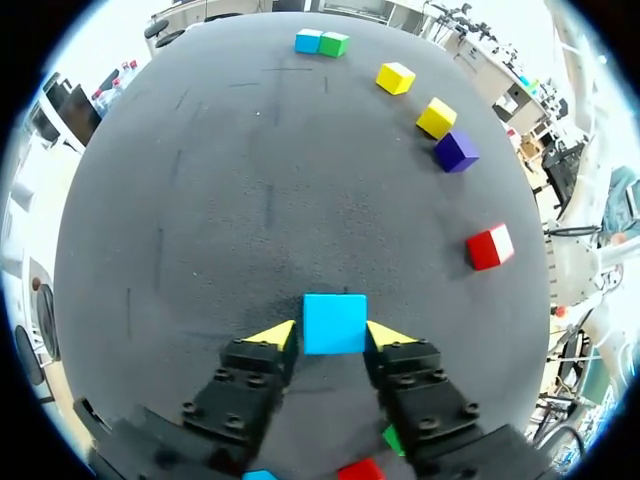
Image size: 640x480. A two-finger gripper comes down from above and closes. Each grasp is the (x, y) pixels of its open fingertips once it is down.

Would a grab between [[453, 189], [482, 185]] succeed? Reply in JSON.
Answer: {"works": false, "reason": "misses"}

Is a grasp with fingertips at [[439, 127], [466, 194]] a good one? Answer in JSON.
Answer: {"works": false, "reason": "blocked"}

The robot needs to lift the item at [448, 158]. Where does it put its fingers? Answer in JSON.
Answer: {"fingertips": [[427, 137], [473, 173]]}

